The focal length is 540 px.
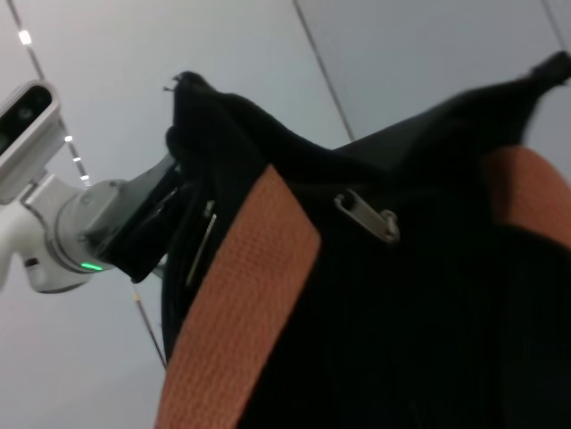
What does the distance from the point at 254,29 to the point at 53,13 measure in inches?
11.17

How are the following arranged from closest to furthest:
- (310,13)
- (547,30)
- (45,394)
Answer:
(547,30), (45,394), (310,13)

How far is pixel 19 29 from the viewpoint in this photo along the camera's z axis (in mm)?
720

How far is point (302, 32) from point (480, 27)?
0.334 m

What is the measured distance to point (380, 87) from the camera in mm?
798

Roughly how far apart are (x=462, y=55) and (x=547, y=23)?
0.117 meters

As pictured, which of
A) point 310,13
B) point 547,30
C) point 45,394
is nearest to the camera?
point 547,30

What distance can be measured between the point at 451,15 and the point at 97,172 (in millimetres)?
494

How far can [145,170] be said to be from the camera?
76.2 cm

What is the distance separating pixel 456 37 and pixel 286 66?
0.293 meters

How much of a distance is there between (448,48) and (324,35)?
0.253m

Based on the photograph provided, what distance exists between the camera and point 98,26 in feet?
2.483

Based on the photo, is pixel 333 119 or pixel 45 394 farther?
pixel 333 119

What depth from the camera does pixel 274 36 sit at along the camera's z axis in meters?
0.850

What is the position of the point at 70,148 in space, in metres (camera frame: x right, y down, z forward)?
(-0.296, -0.090, 0.730)

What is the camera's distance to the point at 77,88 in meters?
0.739

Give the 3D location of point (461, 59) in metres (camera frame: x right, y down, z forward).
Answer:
(0.203, -0.186, 0.650)

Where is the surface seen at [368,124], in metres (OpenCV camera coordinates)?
(0.121, -0.144, 0.853)

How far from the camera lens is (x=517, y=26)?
0.568 meters

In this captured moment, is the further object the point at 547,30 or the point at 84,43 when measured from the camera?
the point at 84,43

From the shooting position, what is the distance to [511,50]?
58.7 centimetres

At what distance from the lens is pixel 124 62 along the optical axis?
2.510 ft
